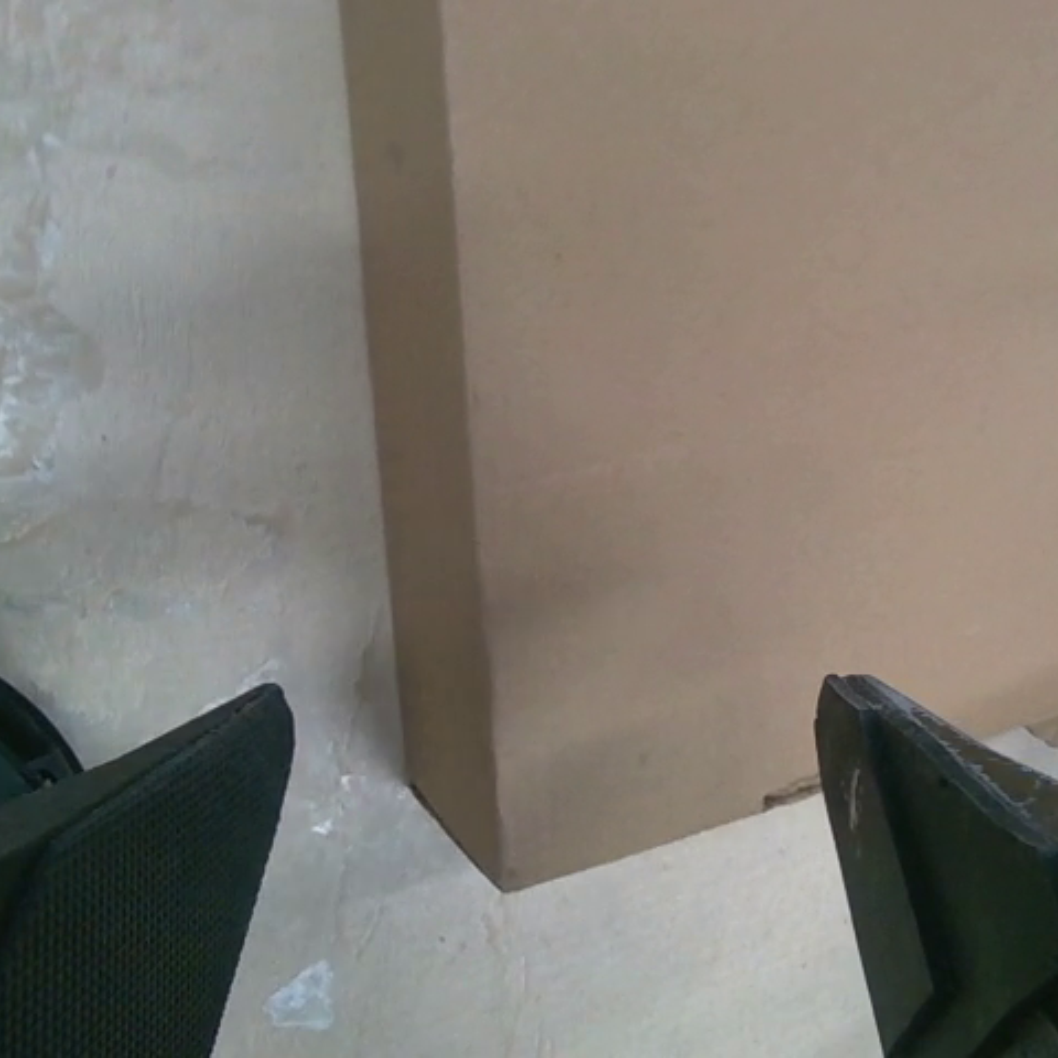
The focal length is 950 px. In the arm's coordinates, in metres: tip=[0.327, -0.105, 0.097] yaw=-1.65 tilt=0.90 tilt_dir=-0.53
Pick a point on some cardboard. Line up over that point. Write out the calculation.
Cardboard: pixel (737, 214)
Going straight down, the gripper lands at: (503, 663)
Error right in the image: about 0.046 m
Error up in the image: about 0.085 m
Image right, in the arm's axes = (cos(yaw), sin(yaw)) = (cos(-1.65), sin(-1.65)) = (-0.079, -0.997)
Image up, in the arm's axes = (-sin(yaw), cos(yaw)) = (0.997, -0.079)
Move = error right * image right + error up * image up = 0.046 * (-0.079, -0.997) + 0.085 * (0.997, -0.079) = (0.081, -0.053) m
New position = tip + move = (0.327, -0.105) + (0.081, -0.053) = (0.408, -0.158) m
Distance to move = sqrt(0.081^2 + (-0.053)^2) = 0.097 m
Already lined up (within 0.02 m)? 0.097 >= 0.02, so no
